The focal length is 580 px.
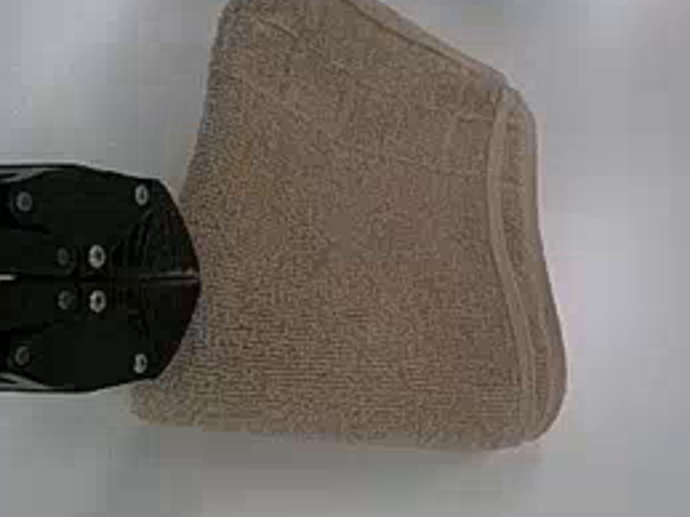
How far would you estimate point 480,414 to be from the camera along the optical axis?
9.71 inches

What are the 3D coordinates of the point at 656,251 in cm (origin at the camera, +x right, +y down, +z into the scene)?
(20.6, -0.4, 36.6)

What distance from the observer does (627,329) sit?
0.33m

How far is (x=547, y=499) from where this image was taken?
27.5cm

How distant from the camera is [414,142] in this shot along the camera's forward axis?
0.883 ft

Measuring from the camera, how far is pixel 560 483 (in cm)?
28.1

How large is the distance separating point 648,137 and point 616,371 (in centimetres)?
18.7

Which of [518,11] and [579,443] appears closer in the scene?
[579,443]

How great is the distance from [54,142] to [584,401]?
28.6cm

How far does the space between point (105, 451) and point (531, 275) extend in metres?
0.20

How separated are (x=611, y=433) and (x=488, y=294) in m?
0.12

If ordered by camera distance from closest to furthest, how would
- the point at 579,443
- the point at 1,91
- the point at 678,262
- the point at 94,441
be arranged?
the point at 94,441
the point at 1,91
the point at 579,443
the point at 678,262

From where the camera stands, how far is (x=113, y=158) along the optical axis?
258 mm

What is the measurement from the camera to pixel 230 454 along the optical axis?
0.23 m

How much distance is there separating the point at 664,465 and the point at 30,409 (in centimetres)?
31.4

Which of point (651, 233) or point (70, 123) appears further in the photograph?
point (651, 233)

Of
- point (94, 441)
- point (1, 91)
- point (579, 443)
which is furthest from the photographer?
point (579, 443)

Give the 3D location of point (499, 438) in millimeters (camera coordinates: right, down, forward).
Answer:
(68, 79, 247)

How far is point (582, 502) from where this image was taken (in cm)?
28.1

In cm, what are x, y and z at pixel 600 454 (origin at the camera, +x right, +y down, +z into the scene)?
(13.7, 10.5, 29.5)

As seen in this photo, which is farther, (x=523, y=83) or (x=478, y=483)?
(x=523, y=83)

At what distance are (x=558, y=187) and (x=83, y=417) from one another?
0.28 meters

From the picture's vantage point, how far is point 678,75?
0.45 metres
